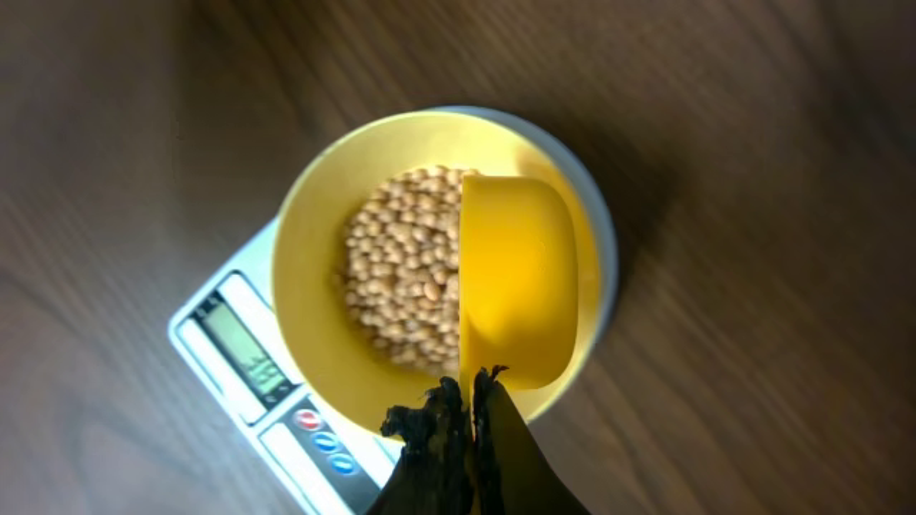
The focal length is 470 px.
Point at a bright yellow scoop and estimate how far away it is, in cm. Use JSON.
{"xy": [520, 271], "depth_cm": 11.0}
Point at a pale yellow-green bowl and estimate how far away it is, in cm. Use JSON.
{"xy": [424, 138], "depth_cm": 17.3}
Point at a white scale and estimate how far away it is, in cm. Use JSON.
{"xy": [325, 457], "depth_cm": 23.8}
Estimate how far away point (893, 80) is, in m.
0.219
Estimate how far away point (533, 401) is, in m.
0.163
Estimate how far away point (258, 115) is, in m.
0.254
